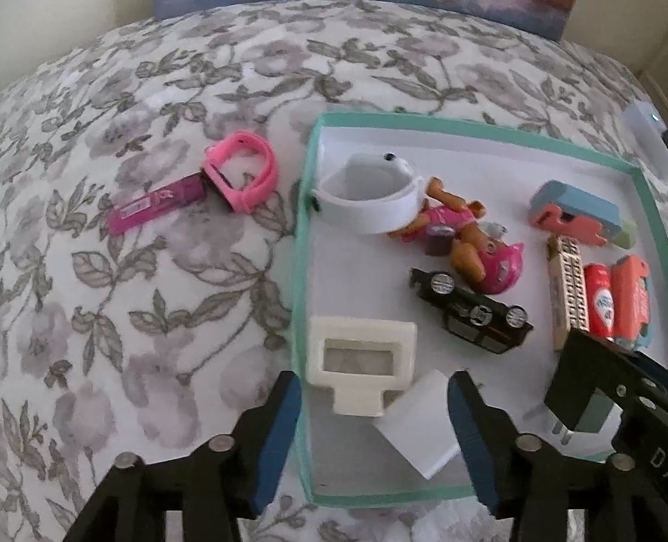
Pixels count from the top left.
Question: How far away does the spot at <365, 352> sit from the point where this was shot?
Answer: 16.1 centimetres.

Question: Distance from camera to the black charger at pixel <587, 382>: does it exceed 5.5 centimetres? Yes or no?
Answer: Yes.

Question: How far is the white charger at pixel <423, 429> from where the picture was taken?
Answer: 14.3 centimetres.

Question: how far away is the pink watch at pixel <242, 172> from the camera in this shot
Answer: 23.2 centimetres.

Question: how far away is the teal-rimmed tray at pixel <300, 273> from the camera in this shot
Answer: 17.6 centimetres.

